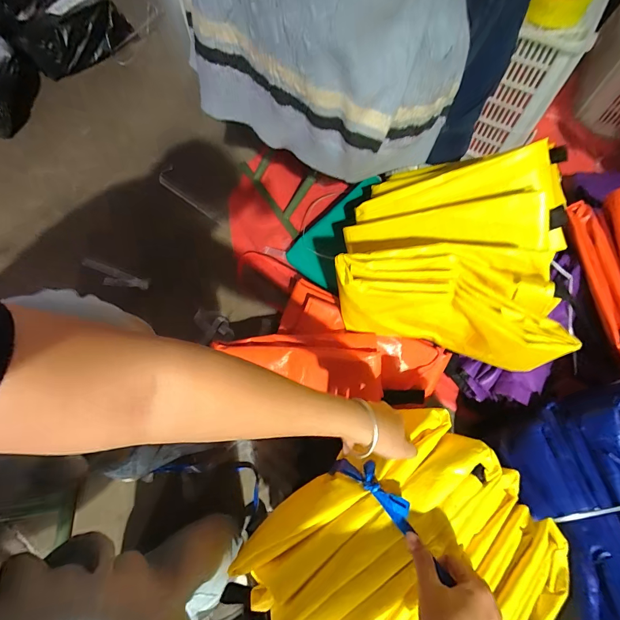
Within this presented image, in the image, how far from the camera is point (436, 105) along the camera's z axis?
1.817 ft

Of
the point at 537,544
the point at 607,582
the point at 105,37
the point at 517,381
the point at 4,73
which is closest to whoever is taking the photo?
the point at 537,544

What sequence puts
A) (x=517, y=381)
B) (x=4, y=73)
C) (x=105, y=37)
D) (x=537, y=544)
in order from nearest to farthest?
(x=537, y=544), (x=517, y=381), (x=4, y=73), (x=105, y=37)

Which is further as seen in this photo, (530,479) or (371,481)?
(530,479)

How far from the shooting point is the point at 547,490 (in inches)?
19.47

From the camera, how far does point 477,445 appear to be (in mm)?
413

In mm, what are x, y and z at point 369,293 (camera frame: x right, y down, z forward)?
(84, -23, 480)

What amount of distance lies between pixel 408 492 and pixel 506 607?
5.57 inches

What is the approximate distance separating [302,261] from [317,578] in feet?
1.899

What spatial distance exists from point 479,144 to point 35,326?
1010 mm

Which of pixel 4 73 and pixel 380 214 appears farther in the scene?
pixel 4 73

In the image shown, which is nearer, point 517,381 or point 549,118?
point 517,381

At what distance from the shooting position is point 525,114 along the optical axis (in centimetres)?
78.8

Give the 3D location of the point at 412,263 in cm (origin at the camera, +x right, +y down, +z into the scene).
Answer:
(14.7, -6.6, 48.2)

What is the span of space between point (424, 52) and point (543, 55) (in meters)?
0.417

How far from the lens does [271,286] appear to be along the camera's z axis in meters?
0.795

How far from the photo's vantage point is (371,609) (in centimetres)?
34.9

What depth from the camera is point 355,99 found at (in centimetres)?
47.9

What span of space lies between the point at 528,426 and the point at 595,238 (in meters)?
0.375

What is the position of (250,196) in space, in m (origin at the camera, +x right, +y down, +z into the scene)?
(-0.152, -0.292, 0.870)

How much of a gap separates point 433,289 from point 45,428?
0.428 m

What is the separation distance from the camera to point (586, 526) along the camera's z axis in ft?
1.519

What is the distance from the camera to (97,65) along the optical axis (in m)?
1.099
